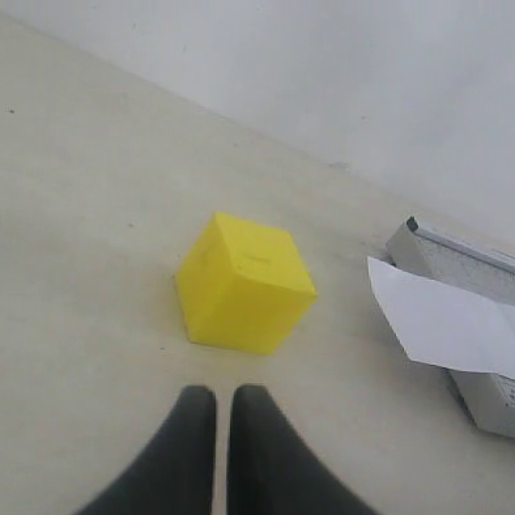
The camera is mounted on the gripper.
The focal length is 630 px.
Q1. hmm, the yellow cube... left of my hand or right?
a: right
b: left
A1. a

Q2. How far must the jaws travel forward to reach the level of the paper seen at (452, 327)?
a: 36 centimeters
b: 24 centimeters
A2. a

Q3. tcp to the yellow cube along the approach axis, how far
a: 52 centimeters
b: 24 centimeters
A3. b

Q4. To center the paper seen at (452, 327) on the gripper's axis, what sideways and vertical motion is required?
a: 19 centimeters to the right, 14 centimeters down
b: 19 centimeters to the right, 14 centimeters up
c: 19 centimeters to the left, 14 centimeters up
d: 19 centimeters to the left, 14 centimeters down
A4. a

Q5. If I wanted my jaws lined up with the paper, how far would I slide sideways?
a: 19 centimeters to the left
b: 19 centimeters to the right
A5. b

